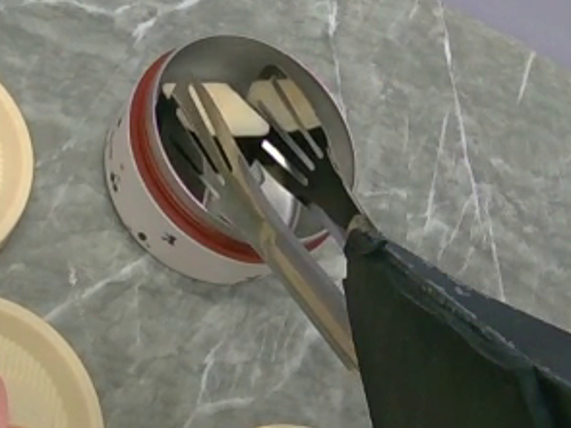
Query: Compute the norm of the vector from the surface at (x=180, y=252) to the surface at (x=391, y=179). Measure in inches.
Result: 6.9
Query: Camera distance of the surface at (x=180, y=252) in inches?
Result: 13.4
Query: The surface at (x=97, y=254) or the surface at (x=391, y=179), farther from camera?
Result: surface at (x=391, y=179)
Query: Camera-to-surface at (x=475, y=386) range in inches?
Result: 3.7
